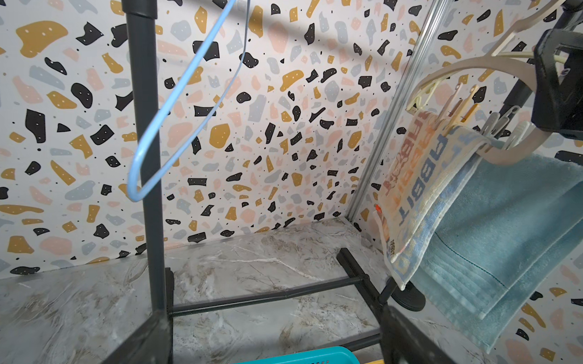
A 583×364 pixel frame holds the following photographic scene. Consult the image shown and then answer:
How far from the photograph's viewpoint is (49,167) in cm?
42.4

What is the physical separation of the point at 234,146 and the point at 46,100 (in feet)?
1.221

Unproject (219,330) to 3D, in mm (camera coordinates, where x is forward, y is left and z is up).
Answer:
(526, 168, -320)

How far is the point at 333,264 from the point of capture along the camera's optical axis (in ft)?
2.601

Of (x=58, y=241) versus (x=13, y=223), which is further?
(x=58, y=241)

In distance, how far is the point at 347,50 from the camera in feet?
2.251

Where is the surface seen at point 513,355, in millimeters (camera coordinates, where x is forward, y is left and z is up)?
(661, -580, -427)

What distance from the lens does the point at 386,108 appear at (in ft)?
2.877

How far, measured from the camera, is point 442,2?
28.54 inches

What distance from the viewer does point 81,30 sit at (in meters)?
0.360

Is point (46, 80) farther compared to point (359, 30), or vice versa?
point (359, 30)

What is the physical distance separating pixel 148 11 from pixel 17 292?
0.663 meters

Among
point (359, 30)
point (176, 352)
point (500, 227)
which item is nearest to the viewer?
point (500, 227)

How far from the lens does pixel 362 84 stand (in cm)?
76.7

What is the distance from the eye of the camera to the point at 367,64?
0.741m

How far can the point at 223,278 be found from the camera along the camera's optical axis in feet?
2.096

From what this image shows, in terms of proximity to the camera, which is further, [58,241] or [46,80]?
[58,241]

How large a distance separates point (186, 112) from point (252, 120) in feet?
0.563

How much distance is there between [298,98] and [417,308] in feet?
2.187

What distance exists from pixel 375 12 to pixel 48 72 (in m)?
0.748

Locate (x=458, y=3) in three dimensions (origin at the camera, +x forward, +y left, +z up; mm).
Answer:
(720, -469, 474)

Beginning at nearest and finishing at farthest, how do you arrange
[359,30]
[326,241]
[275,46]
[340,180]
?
[275,46], [359,30], [326,241], [340,180]

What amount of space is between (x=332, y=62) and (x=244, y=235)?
57.0 cm
